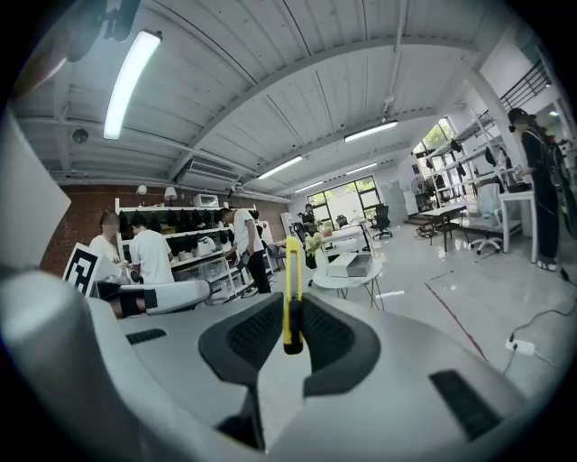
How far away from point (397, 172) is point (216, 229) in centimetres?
653.7

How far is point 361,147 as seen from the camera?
142.31 inches

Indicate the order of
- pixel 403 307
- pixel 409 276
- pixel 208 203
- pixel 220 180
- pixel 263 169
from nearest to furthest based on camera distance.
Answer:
pixel 403 307 → pixel 409 276 → pixel 208 203 → pixel 220 180 → pixel 263 169

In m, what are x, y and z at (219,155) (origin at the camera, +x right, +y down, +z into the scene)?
(-1.530, -1.513, 2.451)

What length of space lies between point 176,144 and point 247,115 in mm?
1203

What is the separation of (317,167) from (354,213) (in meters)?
2.254

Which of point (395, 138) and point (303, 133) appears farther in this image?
point (395, 138)

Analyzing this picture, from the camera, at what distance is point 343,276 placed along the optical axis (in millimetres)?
827

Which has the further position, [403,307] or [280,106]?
[280,106]

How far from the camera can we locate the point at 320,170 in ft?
15.528

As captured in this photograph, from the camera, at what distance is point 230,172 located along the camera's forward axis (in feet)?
9.745

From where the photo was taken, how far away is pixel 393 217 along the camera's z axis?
4910 mm

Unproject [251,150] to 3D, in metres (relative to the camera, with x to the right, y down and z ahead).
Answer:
(-0.885, -1.692, 2.662)

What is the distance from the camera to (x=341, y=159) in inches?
167.76

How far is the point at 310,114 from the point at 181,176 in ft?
9.080

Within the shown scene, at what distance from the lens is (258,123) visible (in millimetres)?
1956

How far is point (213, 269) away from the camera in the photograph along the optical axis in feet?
7.073

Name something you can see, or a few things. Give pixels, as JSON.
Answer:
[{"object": "yellow utility knife", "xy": [291, 293]}, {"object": "box", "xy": [352, 264]}]
